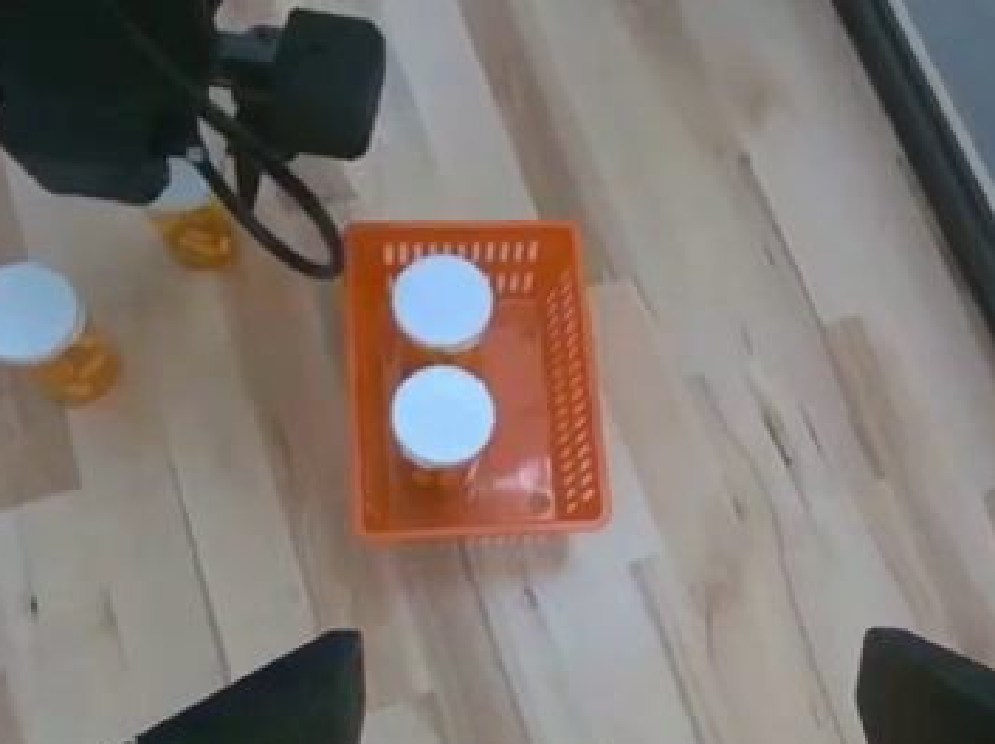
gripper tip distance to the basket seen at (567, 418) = 14 in
